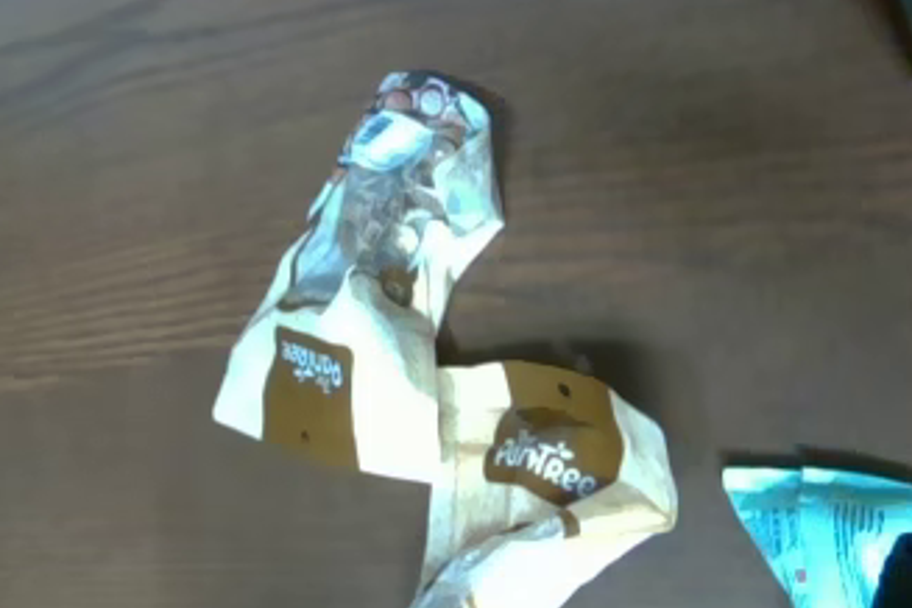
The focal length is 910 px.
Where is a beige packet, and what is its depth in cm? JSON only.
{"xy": [330, 386], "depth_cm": 45.8}
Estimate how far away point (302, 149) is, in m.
0.561
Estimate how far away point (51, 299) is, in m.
0.608
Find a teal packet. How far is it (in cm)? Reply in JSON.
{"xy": [824, 517], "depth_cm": 35.7}
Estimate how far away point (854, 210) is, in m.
0.422
